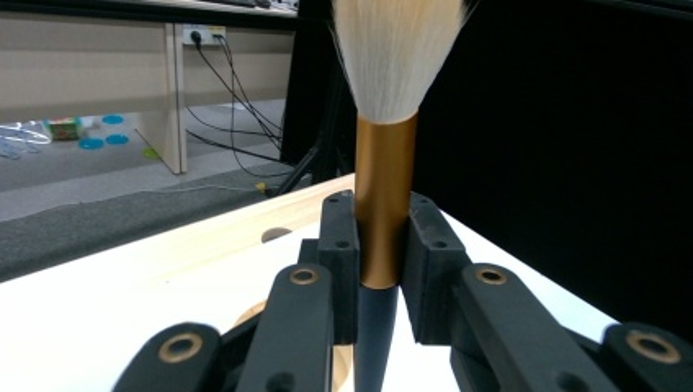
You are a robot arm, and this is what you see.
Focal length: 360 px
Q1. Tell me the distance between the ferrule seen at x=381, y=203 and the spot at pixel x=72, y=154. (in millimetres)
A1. about 1946 mm

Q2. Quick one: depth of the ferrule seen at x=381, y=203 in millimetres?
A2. about 87 mm

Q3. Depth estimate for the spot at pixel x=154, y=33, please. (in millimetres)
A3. about 1232 mm

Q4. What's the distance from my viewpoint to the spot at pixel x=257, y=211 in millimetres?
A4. about 508 mm

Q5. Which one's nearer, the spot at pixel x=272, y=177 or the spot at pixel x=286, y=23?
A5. the spot at pixel x=286, y=23

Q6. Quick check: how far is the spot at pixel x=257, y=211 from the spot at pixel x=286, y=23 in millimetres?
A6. about 765 mm

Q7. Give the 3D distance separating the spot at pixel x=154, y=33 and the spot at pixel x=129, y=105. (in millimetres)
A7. about 284 mm

